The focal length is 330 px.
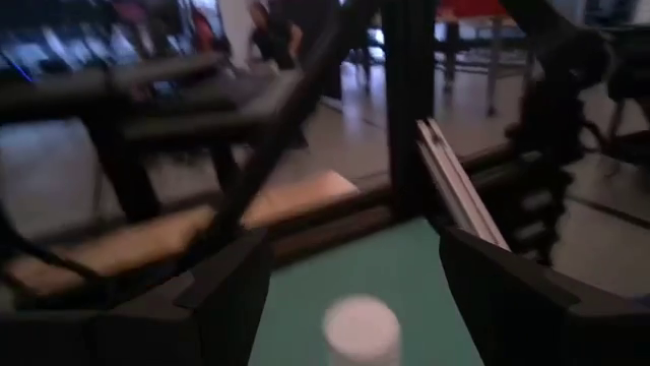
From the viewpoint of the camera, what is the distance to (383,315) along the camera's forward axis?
153 mm

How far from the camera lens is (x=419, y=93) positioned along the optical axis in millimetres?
295

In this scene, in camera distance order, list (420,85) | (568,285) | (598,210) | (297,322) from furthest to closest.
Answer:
1. (598,210)
2. (420,85)
3. (297,322)
4. (568,285)

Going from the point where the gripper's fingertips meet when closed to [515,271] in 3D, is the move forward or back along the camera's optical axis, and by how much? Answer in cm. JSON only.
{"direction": "back", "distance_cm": 3.8}

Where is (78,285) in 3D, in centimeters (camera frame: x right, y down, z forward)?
(-22.0, 8.7, 28.8)

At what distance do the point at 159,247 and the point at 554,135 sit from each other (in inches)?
18.76

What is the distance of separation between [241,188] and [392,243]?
0.14 m

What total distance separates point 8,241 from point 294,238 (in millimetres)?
215

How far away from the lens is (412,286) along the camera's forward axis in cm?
25.6

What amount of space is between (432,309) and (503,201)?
22.3 cm

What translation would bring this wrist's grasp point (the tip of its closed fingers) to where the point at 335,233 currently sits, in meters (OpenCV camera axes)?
(-0.002, 0.027, 0.212)

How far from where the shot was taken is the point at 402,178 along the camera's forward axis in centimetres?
32.9

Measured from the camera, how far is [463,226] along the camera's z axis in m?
0.28

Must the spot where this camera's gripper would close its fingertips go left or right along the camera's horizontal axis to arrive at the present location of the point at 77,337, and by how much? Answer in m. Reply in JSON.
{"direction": "left", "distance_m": 0.038}

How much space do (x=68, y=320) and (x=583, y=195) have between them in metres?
1.69

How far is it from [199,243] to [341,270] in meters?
0.12

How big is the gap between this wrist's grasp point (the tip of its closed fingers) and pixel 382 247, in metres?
0.20

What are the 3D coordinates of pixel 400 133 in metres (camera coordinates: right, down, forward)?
(0.069, -0.049, 0.310)

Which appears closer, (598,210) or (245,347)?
(245,347)

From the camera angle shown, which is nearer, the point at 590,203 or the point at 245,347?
the point at 245,347

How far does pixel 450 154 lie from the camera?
0.30 metres

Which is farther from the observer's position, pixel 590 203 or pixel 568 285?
pixel 590 203

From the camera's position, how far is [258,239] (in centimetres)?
9.6

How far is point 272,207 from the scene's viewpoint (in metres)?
0.39

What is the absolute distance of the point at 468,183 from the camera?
0.29 m

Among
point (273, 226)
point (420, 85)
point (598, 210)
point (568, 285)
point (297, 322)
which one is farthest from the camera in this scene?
point (598, 210)

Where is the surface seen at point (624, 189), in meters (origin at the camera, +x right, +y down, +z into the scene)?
(1.220, 0.014, 1.340)
